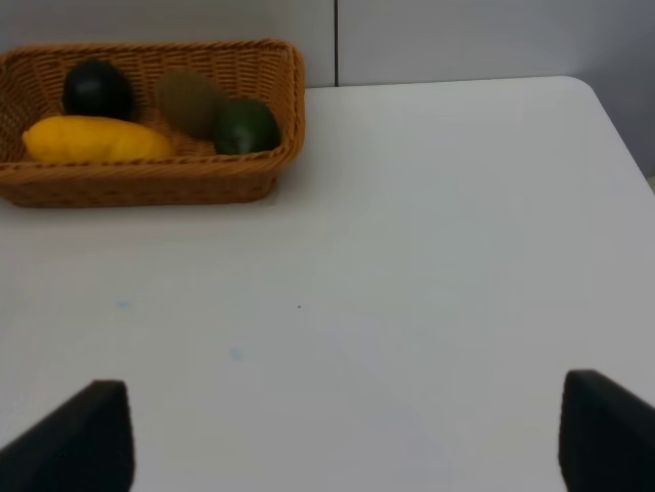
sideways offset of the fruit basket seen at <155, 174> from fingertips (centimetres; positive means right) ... -13.0
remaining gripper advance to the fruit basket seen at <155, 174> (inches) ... 13.6
